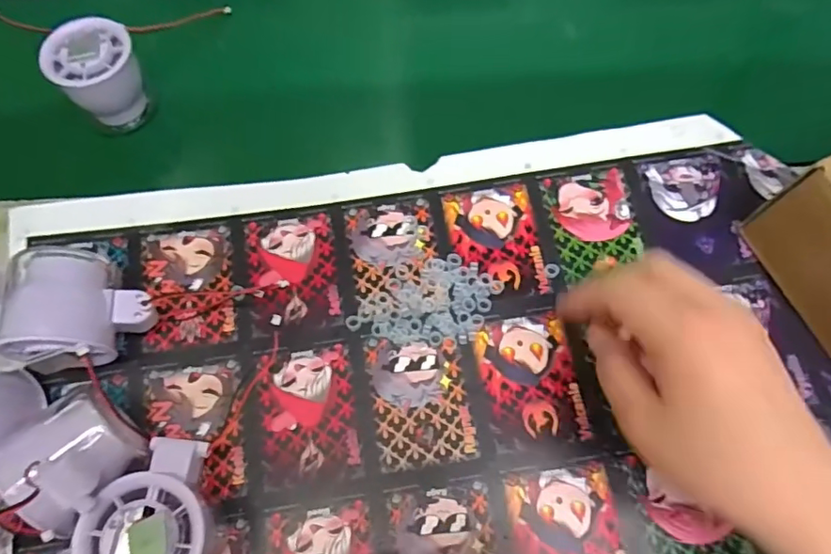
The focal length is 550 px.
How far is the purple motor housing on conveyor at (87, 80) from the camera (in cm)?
40.2
